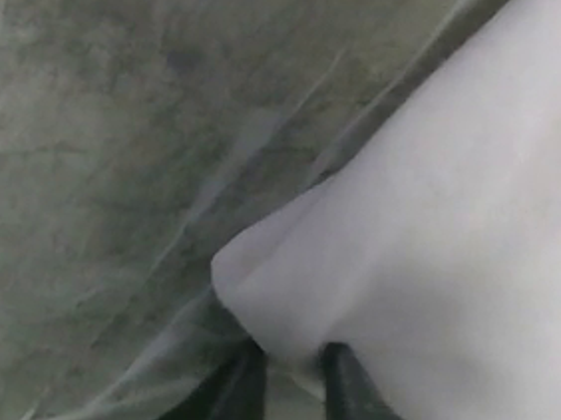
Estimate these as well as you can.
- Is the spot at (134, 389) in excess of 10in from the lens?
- no
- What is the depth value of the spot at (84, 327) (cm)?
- 13.7cm
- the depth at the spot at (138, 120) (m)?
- 0.123m
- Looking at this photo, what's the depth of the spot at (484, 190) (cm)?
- 13.7cm
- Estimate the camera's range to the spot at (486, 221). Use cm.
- 14.0cm
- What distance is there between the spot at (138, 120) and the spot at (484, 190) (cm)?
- 6.1cm
